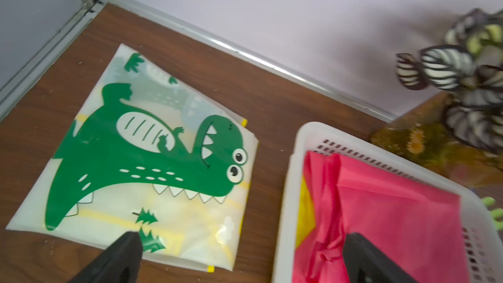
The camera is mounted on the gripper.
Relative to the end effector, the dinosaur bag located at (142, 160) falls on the left.
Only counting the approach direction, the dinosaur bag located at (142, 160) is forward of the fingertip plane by 5in.
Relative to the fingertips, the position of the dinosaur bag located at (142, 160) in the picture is higher.
